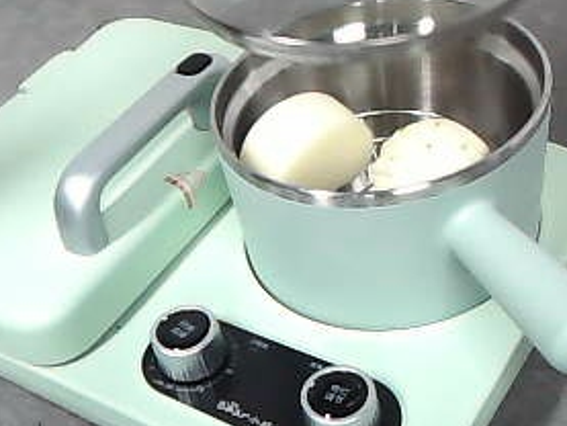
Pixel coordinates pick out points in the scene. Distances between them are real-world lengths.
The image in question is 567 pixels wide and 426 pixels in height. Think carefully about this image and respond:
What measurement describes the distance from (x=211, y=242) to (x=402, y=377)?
0.463 feet

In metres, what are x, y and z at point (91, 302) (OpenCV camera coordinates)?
(-0.094, 0.044, 0.448)

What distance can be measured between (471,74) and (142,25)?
0.256 meters

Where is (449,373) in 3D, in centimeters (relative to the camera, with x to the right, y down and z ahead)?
(7.5, 7.2, 41.3)

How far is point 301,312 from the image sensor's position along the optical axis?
453 mm

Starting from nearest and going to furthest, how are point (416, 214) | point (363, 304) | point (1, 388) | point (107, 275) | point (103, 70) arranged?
1. point (416, 214)
2. point (363, 304)
3. point (107, 275)
4. point (1, 388)
5. point (103, 70)

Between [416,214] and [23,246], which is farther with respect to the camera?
[23,246]

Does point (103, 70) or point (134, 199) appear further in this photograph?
point (103, 70)

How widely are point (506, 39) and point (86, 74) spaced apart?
0.270 m

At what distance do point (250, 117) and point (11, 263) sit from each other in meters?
0.142

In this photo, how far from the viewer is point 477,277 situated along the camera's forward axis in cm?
38.6

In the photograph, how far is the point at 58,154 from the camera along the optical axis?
1.736 feet

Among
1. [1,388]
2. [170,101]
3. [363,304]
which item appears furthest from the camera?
[1,388]

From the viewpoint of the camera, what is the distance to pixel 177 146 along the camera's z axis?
0.498 meters

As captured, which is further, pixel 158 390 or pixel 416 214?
pixel 158 390

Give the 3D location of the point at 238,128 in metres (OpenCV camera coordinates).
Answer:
(-0.022, -0.041, 0.456)

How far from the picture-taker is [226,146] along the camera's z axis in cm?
42.2

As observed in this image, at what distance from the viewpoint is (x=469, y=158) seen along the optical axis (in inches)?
16.73

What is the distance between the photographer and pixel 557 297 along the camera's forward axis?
34.9cm

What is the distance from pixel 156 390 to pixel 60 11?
52.8 centimetres

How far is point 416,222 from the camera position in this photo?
39.0cm

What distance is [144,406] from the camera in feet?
1.395

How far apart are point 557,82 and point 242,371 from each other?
346mm
